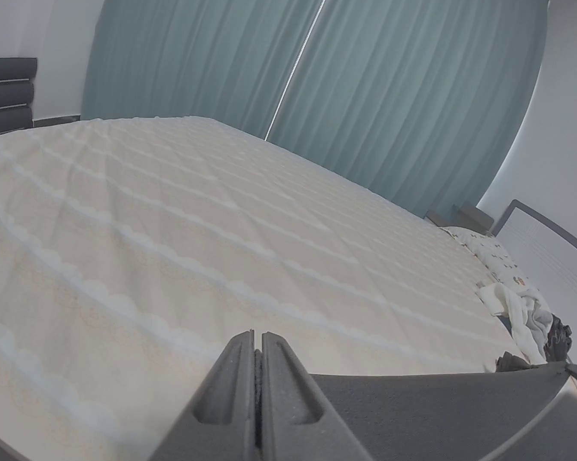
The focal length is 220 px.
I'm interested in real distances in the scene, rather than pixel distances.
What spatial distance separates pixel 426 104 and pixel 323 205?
1.362 m

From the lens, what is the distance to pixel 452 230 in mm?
1290

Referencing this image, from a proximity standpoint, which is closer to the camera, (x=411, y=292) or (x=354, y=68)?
(x=411, y=292)

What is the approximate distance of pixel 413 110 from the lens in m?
1.311

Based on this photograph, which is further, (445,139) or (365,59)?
(445,139)

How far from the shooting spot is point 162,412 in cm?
9.9

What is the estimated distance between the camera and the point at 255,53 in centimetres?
119.9

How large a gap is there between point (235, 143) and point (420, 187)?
144.0cm

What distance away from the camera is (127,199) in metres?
0.240

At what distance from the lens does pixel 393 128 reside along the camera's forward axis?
1.383 metres

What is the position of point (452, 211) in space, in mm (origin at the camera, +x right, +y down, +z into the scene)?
(1376, -147, 1675)

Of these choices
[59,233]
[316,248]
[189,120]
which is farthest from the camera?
[189,120]

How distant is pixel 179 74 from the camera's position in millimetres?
1265

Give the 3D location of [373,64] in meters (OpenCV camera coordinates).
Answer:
(0.579, -1.045, 1.195)

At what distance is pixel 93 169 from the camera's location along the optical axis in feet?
0.834

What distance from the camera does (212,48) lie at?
117.8 centimetres

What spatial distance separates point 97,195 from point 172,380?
240 millimetres

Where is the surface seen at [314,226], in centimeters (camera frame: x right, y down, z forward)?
(5.1, -0.8, 43.1)

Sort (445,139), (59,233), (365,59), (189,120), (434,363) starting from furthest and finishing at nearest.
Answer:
1. (445,139)
2. (365,59)
3. (189,120)
4. (434,363)
5. (59,233)

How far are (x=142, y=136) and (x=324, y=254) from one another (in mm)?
497

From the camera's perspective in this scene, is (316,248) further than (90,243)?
Yes

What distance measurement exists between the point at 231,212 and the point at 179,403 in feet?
0.862

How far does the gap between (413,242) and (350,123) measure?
1.022 metres
